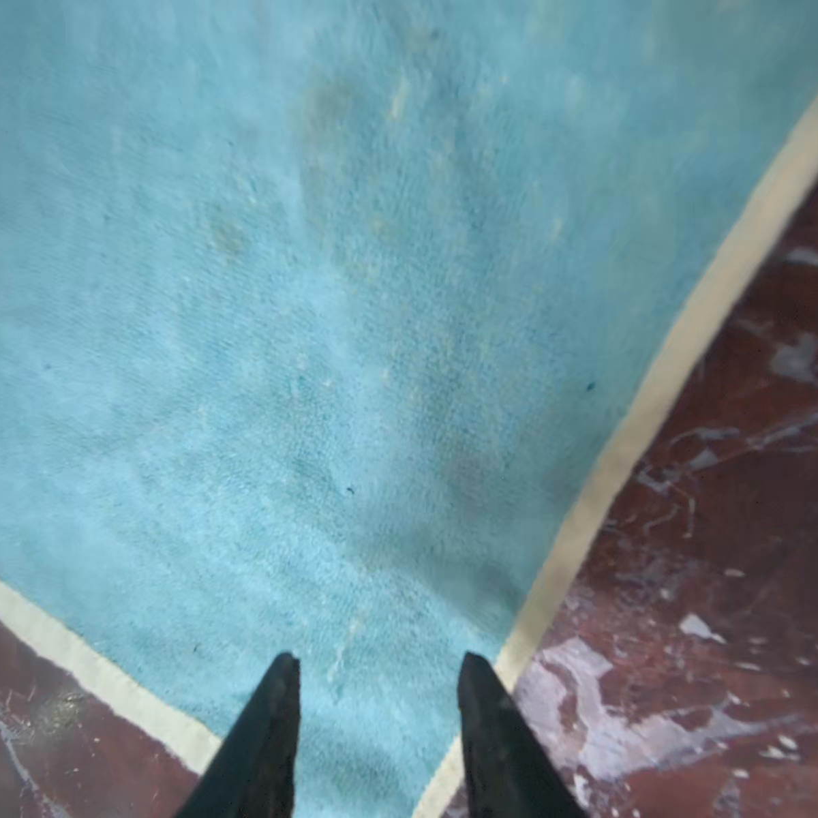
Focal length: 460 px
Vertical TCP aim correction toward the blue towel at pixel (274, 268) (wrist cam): Up.
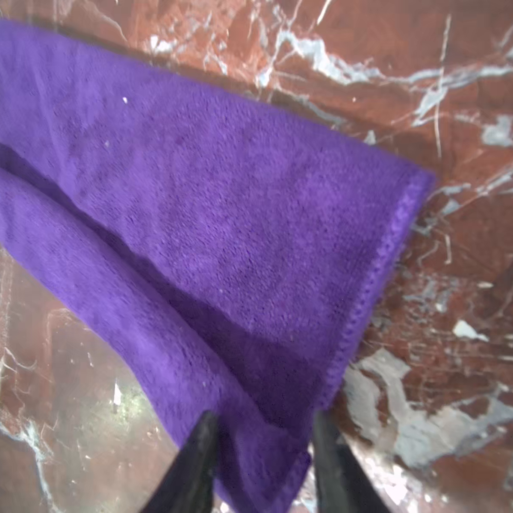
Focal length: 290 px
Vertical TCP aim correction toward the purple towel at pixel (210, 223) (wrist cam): Up.
